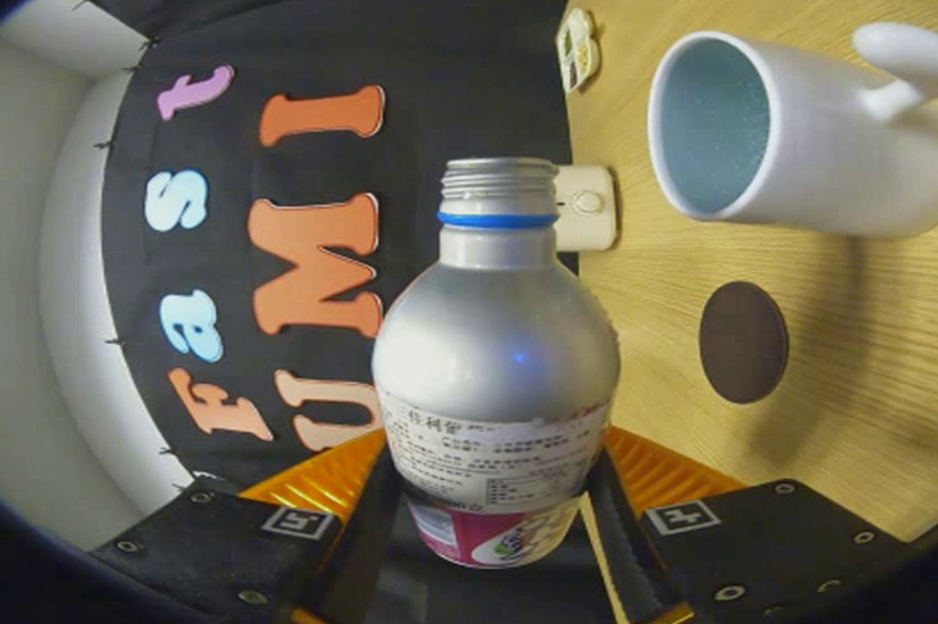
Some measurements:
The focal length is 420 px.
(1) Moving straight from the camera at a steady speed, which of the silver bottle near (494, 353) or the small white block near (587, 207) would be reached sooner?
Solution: the silver bottle
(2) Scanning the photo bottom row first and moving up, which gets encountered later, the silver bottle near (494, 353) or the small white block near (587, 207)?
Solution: the small white block
